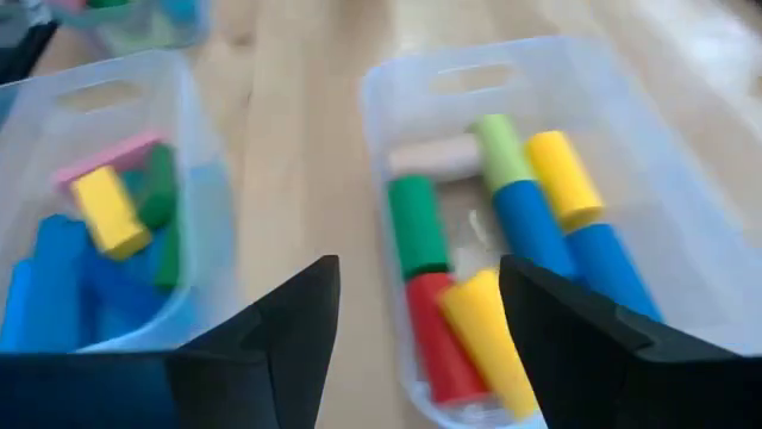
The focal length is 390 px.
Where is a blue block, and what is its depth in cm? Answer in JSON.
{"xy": [532, 232], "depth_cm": 21.7}
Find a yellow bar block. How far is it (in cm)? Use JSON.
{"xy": [469, 302], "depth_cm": 17.3}
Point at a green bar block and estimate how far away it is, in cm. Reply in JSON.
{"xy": [506, 166], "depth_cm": 24.1}
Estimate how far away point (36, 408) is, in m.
0.036
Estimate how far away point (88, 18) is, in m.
0.353
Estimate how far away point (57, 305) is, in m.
0.212
